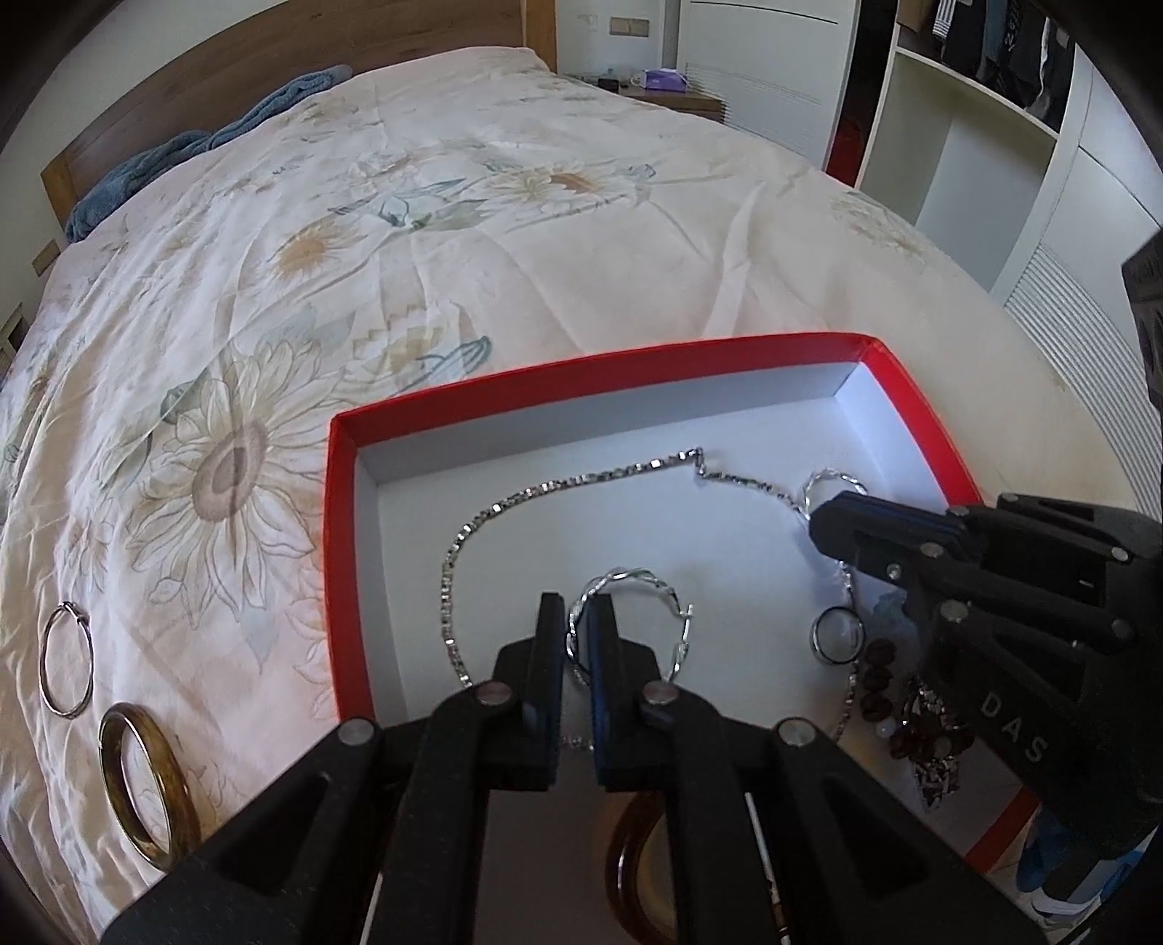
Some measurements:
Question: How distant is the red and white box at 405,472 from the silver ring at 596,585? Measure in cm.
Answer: 7.1

